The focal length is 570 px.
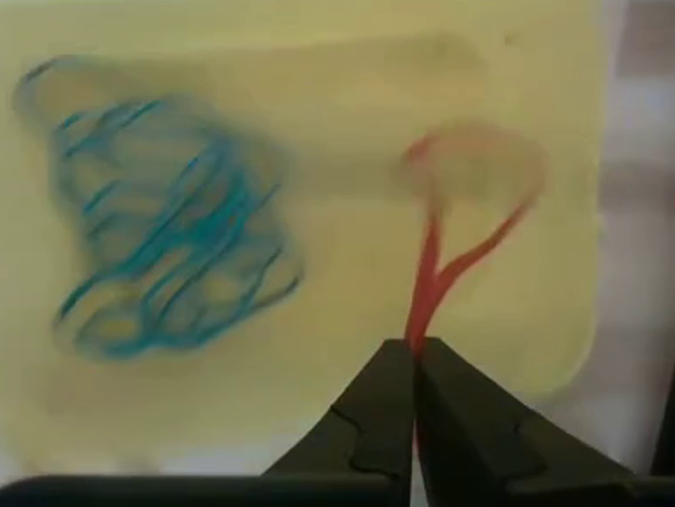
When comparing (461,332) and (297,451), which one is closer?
(297,451)

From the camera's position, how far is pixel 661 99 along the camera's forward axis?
23.4 cm

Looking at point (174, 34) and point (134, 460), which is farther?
point (134, 460)

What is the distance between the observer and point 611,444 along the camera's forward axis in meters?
0.276

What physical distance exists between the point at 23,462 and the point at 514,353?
0.705 feet

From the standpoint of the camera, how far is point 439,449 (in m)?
0.082

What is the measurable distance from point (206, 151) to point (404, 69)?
0.081 metres

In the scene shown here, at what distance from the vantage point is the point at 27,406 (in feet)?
0.759

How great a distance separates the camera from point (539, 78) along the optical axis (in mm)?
225

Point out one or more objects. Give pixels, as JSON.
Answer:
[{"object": "red rubber band", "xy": [470, 179]}]

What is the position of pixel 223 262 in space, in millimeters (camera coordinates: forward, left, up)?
(226, 45, -4)

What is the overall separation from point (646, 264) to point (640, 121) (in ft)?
0.209

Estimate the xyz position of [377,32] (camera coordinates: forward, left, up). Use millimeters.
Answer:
(213, -15, 82)

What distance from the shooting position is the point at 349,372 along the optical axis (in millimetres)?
246

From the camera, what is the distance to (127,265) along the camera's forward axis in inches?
8.74

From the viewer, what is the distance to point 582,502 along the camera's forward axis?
4.1cm

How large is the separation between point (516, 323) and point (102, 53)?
197 mm
